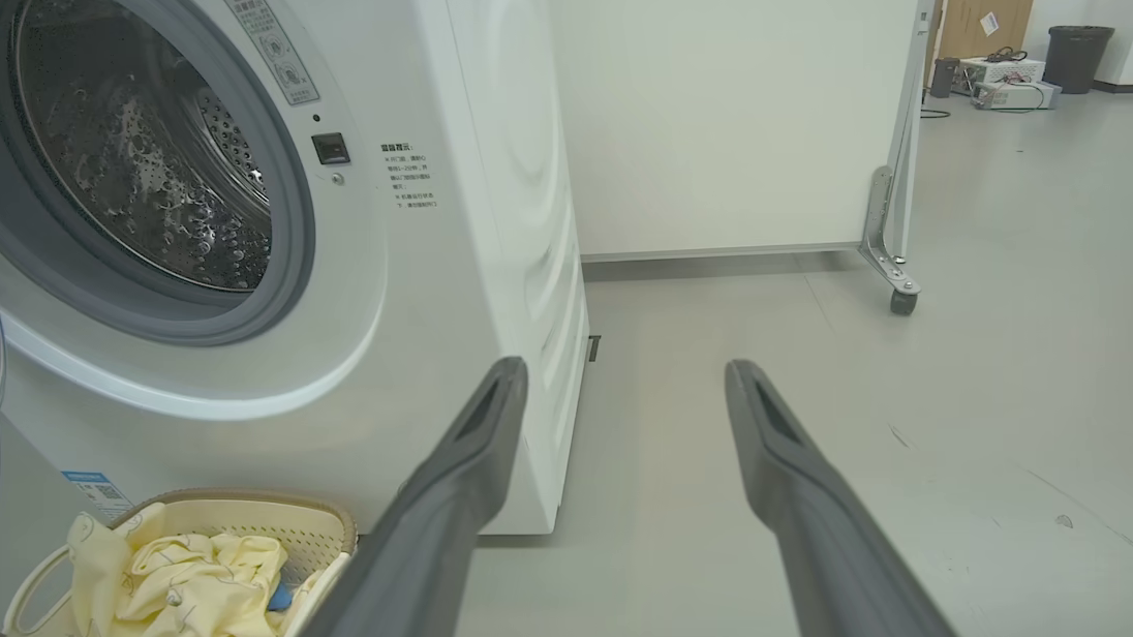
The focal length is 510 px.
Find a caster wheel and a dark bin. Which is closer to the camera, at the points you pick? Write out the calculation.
Caster wheel: pixel (901, 299), depth ~ 83.8 cm
Dark bin: pixel (1076, 49), depth ~ 208.8 cm
Comparison: 83.8 < 208.8
Closer to the camera: caster wheel
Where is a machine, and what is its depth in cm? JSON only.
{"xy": [323, 232], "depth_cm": 36.5}
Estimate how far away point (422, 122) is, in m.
0.30
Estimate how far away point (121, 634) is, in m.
0.41
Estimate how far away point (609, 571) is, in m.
0.52
